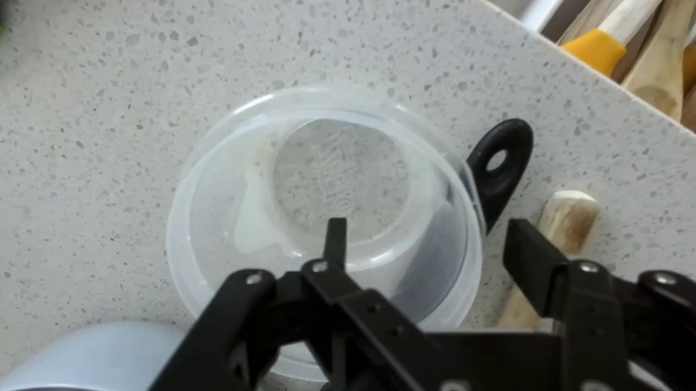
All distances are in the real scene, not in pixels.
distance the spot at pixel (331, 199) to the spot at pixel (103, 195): 12.6 centimeters.
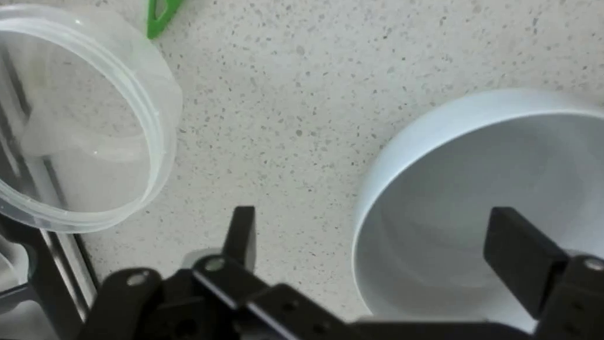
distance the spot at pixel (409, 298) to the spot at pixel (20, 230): 26.3 centimeters.
